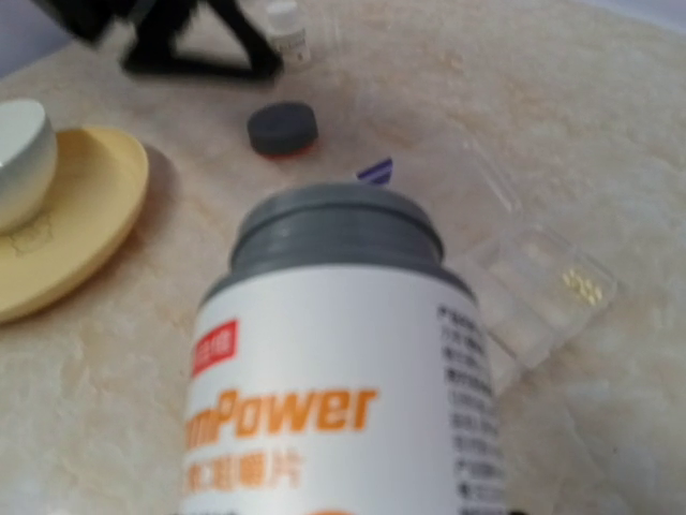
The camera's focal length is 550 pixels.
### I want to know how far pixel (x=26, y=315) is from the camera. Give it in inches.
Approx. 12.5 inches

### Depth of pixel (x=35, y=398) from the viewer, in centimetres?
Approx. 27.3 centimetres

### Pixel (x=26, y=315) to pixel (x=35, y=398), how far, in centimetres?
Approx. 6.8 centimetres

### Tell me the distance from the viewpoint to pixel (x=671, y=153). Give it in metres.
Approx. 0.343 metres

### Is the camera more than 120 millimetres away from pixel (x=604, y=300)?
Yes

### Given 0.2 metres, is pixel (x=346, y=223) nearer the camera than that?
Yes

